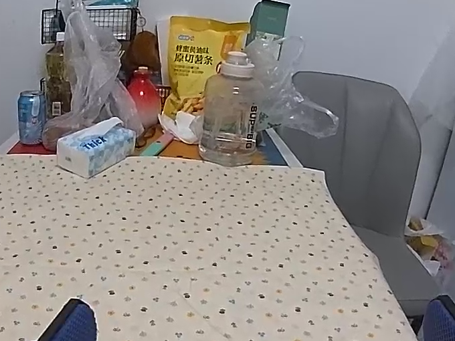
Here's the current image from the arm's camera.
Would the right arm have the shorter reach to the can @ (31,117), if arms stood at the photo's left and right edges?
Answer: no
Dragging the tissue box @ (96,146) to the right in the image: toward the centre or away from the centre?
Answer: toward the centre
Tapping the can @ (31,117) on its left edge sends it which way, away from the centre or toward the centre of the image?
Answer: toward the centre
